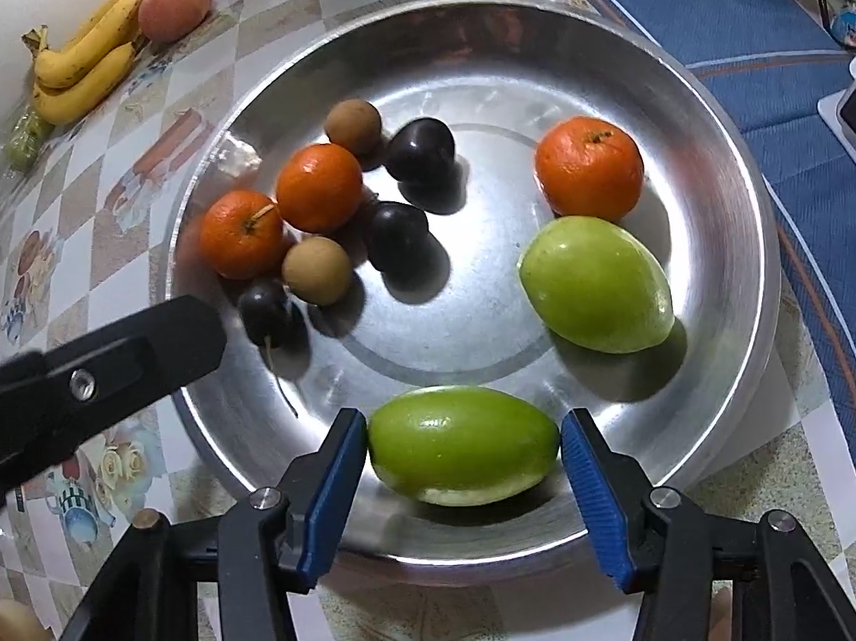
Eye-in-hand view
From the camera's view, to reach the brown fruit at 353,124, which way must the steel bowl at 502,69 travel horizontally?
Answer:
left
In the image, to move the green oval fruit at 449,446 to the brown fruit at 353,124, is the direction down or up?
Answer:
up
Against the green oval fruit at 449,446, is the steel bowl at 502,69 nearer to or farther from the camera? Reply closer or farther.
Answer:
farther
Versus the green oval fruit at 449,446, is the brown fruit at 353,124 closer or farther in camera depth?
Answer:
farther
